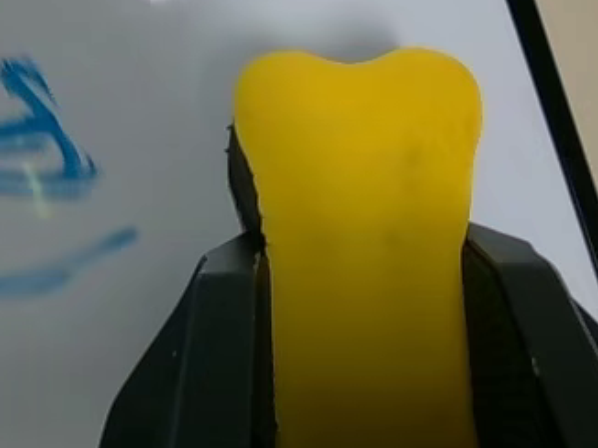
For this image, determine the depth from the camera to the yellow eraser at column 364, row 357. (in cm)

Approximately 8.3 cm.

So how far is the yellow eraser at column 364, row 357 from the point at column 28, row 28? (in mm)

Best guess: 69 mm.

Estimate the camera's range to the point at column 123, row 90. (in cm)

Roughly 10.9 cm from the viewpoint.

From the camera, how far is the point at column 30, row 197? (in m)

Approximately 0.108 m.

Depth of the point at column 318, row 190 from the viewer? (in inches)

Estimated at 3.4 in.

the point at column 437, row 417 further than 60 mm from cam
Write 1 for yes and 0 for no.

1

